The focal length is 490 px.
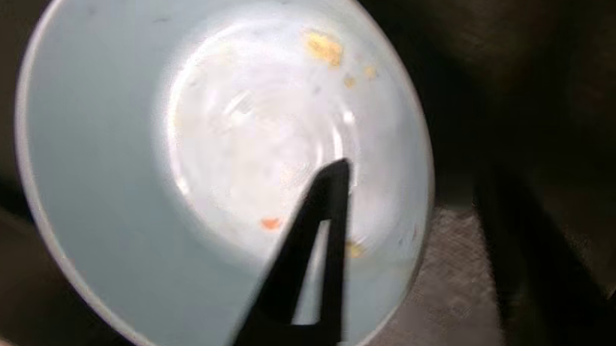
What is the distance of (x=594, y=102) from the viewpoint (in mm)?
135

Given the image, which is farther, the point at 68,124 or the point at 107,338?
the point at 107,338

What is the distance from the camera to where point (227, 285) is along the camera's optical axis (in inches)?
6.85

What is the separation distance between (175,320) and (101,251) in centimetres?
3.2

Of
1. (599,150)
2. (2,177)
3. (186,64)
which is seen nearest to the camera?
(599,150)

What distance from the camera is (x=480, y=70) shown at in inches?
5.73

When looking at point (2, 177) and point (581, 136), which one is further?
point (2, 177)

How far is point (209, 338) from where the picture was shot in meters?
0.157

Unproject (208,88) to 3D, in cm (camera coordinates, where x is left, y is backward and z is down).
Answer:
(3.3, -17.3, -2.9)

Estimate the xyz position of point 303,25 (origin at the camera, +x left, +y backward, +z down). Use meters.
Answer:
(0.001, -0.151, -0.045)

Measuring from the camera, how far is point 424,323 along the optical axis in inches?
6.84

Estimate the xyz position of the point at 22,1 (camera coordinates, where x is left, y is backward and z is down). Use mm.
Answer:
(107, -203, -65)

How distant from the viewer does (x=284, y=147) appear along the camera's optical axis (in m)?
0.170

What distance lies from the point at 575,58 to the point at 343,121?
0.239 ft

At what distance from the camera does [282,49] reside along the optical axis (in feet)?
0.516

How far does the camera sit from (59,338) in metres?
0.250

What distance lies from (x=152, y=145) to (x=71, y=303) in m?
0.111

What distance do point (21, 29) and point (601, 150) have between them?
8.53 inches

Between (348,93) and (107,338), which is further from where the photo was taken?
(107,338)

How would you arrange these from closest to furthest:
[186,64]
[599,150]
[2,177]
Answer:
[599,150]
[186,64]
[2,177]

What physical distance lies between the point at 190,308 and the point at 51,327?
12.6cm

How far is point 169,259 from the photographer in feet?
0.563

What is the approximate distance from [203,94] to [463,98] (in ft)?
0.290
